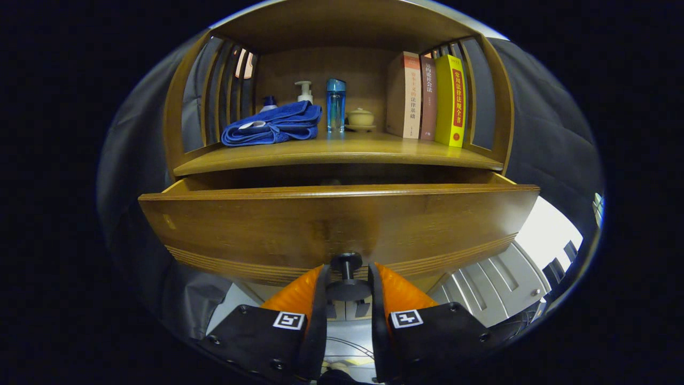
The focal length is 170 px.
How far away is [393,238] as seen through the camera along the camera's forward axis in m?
0.135

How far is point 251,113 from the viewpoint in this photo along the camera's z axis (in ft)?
1.372

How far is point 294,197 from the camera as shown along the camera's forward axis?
0.112 metres

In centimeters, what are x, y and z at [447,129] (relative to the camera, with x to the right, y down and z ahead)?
(22.2, -17.9, 31.1)

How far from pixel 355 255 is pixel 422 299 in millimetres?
70

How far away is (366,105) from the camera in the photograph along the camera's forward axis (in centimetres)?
46.9

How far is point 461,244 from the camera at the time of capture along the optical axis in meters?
0.152

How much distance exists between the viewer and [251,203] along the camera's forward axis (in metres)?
0.111

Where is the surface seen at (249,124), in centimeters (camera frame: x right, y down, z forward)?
(-16.7, -14.7, 23.8)

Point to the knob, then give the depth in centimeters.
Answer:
(347, 289), 10.9 centimeters

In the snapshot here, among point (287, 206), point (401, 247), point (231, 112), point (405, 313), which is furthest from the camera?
point (231, 112)

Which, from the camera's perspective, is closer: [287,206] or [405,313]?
[405,313]

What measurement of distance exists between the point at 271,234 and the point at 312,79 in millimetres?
535

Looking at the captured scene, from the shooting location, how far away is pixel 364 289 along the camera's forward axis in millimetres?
110

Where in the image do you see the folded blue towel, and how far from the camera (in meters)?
(272,125), 0.250 meters

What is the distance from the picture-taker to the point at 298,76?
392mm

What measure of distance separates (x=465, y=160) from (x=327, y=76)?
1.572ft

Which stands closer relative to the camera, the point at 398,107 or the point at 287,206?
the point at 287,206

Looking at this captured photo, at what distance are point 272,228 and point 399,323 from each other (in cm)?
11.1

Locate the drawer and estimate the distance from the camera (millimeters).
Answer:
[342, 224], 124 millimeters
